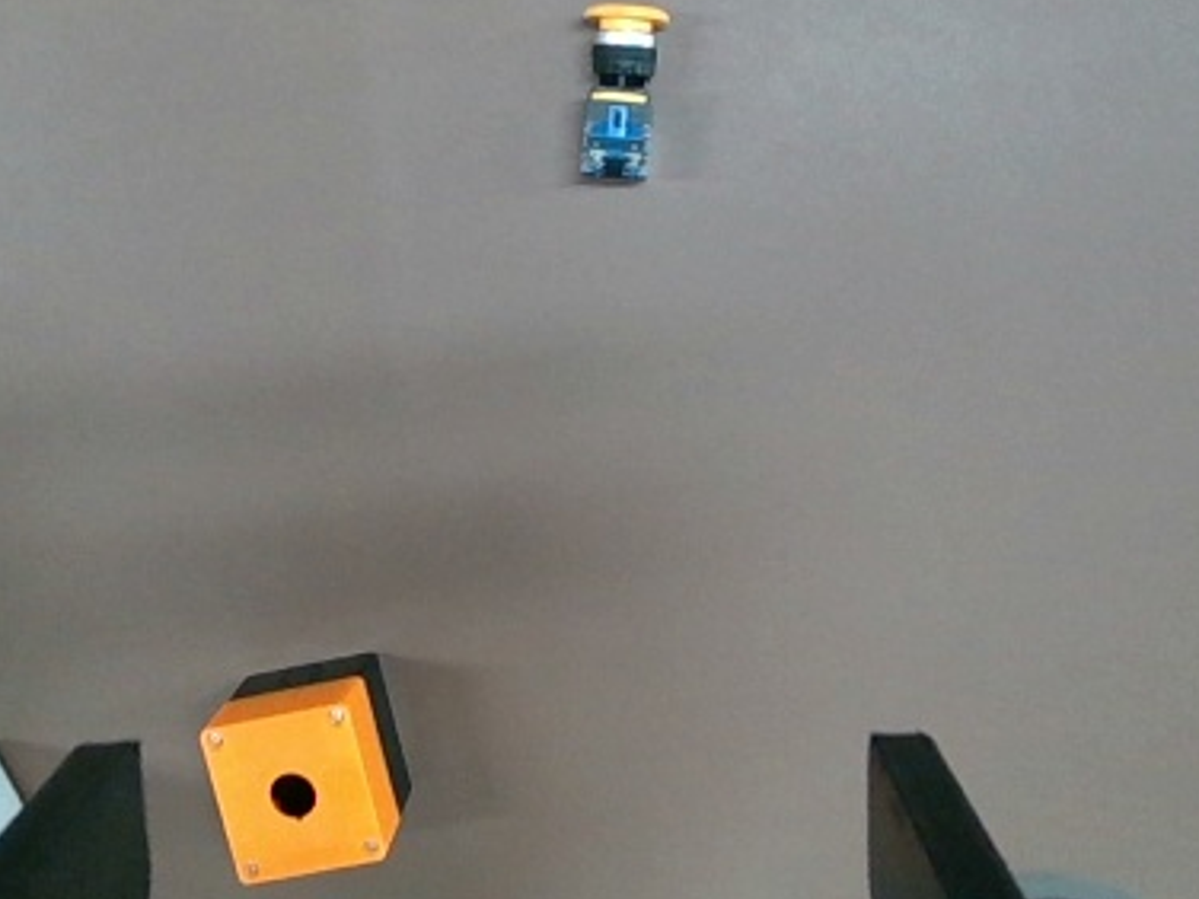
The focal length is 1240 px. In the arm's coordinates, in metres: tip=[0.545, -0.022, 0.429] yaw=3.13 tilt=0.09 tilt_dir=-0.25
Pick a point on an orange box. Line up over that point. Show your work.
Orange box: pixel (307, 766)
Spot straight below the gripper: (632, 349)
Gap right in the image ≈ -0.148 m
Gap up in the image ≈ -0.184 m
Image right, in the arm's axes = (cos(yaw), sin(yaw)) = (cos(3.13), sin(3.13)) = (-1.000, 0.012)
Image up, in the arm's axes = (-sin(yaw), cos(yaw)) = (-0.012, -1.000)
Move = gap right × image right + gap up × image up = -0.148 × (-1.000, 0.012) + (-0.184) × (-0.012, -1.000) = (0.150, 0.182) m
New position = tip + move = (0.545, -0.022) + (0.150, 0.182) = (0.695, 0.160) m
Distance to move = √(0.150² + 0.182²) = 0.236 m
Lined up already (within 0.02 m)? 0.236 ≥ 0.02, so no
